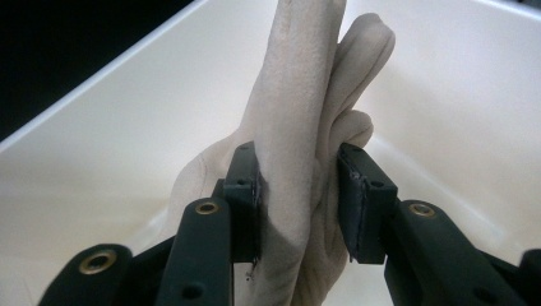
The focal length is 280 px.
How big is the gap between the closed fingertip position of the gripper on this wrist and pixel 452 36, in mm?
96

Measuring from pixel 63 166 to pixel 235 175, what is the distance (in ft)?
0.53

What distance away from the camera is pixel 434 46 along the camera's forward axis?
0.449 ft

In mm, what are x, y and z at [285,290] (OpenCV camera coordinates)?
(4, 40, 80)

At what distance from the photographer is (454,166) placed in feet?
0.61

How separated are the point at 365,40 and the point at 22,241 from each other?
0.25m

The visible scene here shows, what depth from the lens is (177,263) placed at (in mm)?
53

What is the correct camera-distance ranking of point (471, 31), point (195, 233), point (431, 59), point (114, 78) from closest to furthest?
point (195, 233), point (471, 31), point (431, 59), point (114, 78)

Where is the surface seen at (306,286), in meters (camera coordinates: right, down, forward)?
(0.012, 0.043, 0.089)

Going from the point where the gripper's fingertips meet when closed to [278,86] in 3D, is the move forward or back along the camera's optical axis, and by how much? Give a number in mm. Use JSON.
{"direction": "back", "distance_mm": 37}

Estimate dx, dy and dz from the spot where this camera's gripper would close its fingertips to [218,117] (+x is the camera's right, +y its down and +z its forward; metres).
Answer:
(-0.053, -0.037, 0.128)

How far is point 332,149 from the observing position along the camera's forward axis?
0.309 ft

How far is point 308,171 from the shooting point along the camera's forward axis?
76 mm

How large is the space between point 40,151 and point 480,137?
256 millimetres

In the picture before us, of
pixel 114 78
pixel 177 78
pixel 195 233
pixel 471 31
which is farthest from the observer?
pixel 177 78

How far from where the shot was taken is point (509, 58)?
11.2 cm

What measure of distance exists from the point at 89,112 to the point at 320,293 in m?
0.17

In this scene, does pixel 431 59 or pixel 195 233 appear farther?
pixel 431 59

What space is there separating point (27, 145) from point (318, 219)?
0.572ft

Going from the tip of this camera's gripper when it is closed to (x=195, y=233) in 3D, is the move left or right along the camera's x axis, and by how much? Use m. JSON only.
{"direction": "left", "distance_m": 0.025}

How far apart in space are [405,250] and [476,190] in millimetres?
165

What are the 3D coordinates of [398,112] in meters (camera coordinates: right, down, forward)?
(0.091, -0.028, 0.196)

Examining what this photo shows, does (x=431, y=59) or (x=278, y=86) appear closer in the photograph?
(x=278, y=86)

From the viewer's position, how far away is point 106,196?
0.708 feet

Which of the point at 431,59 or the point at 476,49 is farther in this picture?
the point at 431,59

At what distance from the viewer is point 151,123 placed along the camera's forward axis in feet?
0.66

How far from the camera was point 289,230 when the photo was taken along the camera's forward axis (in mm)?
75
